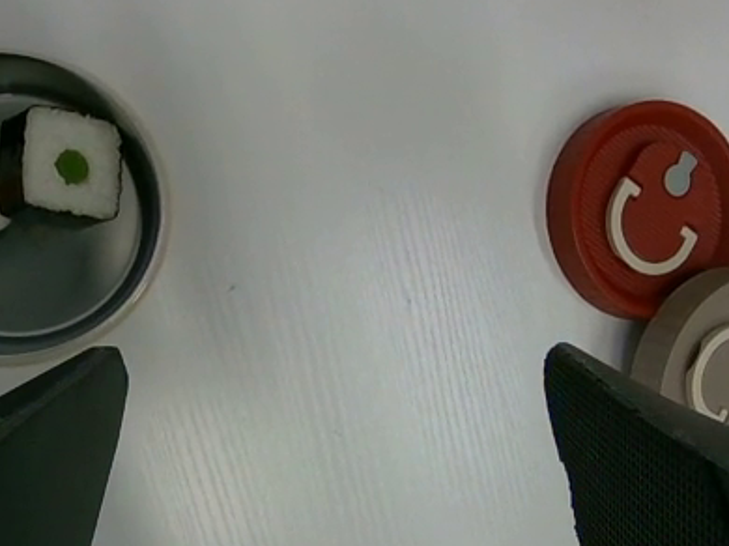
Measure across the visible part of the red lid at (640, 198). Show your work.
Actual size ≈ 10.2 cm
Edge pixels: (592, 118), (687, 277)
Apparent size = √((687 − 592)² + (277 − 118)²) = 185 px
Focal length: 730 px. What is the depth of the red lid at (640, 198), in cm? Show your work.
Depth = focal length × actual size ÷ apparent size = 730 × 10.2 ÷ 185 = 40.2 cm
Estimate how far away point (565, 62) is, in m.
0.382
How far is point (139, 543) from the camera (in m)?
0.318
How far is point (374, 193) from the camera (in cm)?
35.1
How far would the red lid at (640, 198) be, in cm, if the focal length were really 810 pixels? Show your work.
Depth = focal length × actual size ÷ apparent size = 810 × 10.2 ÷ 185 = 44.7 cm
